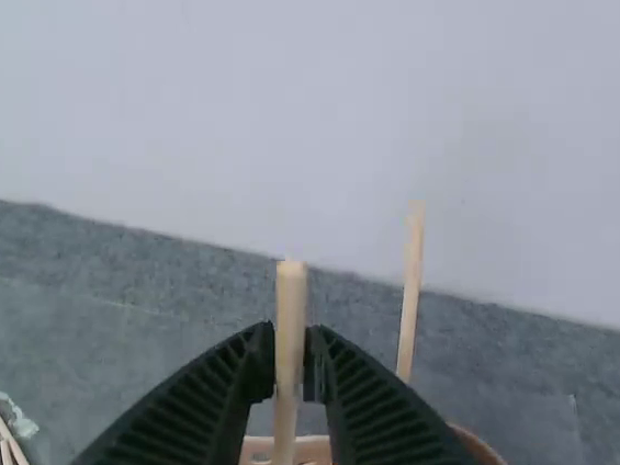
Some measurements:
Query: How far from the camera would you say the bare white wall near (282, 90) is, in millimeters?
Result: 381 millimeters
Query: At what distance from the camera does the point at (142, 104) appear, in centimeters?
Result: 41.3 centimeters
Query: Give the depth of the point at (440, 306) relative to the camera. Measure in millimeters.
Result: 482 millimeters
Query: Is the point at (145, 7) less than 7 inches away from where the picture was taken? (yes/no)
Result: no
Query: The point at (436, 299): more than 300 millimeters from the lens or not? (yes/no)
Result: yes
